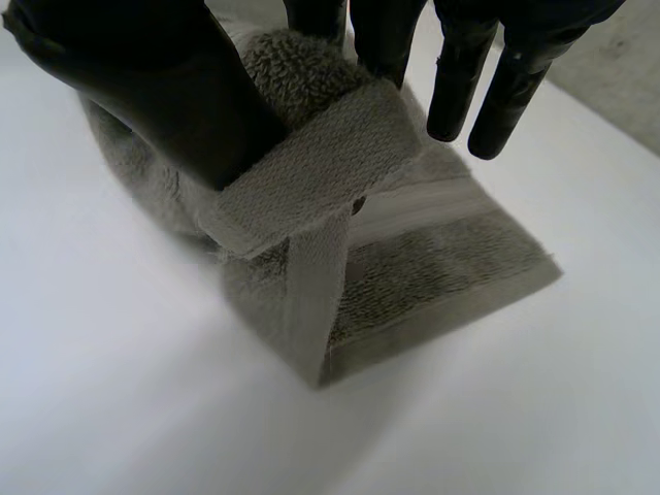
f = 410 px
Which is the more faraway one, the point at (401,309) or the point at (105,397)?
That's the point at (401,309).
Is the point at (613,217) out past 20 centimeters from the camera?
Yes
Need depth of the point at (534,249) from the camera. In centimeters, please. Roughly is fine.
Estimated at 30 centimeters.
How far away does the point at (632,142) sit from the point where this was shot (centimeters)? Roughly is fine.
Approximately 52 centimeters.
